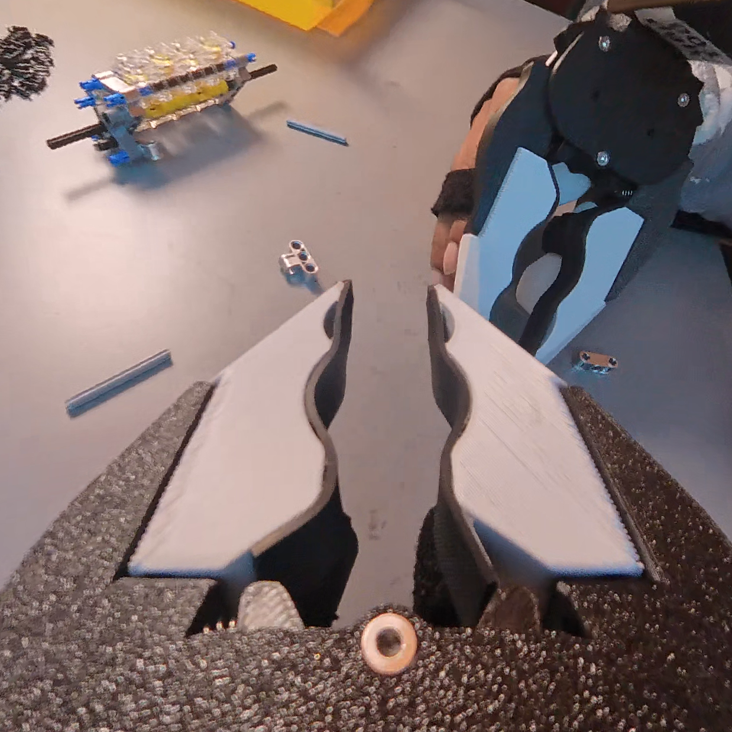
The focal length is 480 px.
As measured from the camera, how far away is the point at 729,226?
0.336 meters

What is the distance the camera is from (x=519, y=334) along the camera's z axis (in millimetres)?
250

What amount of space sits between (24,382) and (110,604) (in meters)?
0.158

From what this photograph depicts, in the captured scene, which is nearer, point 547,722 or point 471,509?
point 547,722

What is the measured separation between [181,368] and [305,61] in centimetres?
28.0

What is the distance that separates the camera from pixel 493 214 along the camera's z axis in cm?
19.4

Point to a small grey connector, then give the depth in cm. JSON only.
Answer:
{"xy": [301, 263], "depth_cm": 24.0}

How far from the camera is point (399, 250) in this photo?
0.269 m

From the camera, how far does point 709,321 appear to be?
0.295 m

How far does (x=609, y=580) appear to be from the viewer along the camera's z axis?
0.062 m

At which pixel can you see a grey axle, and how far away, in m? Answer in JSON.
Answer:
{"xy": [117, 382], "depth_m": 0.192}

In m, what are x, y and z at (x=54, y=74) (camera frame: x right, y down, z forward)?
(-0.178, -0.171, 0.282)

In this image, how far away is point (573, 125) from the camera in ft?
0.607

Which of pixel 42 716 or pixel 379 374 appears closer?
pixel 42 716

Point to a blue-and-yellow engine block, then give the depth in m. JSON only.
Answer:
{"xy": [165, 96], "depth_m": 0.250}

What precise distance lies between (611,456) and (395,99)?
355mm

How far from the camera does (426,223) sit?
0.287m

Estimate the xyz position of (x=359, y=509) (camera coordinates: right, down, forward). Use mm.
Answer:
(-1, 54, 188)

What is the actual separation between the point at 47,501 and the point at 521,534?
0.537 ft
